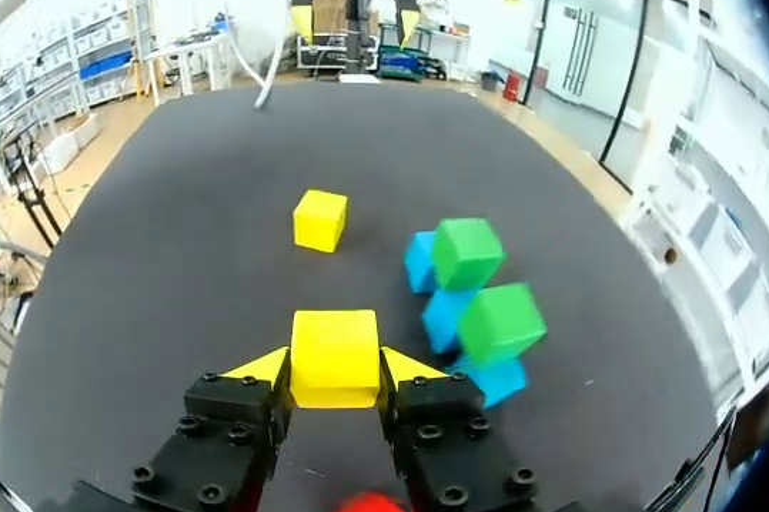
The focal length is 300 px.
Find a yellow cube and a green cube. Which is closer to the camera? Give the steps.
Yellow cube: pixel (318, 217), depth ≈ 20.3 cm
Green cube: pixel (468, 253), depth ≈ 14.7 cm
Depths: 14.7 < 20.3
Closer to the camera: green cube
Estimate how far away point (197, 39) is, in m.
1.704
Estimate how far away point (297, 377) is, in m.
0.089
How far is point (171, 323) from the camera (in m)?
0.167
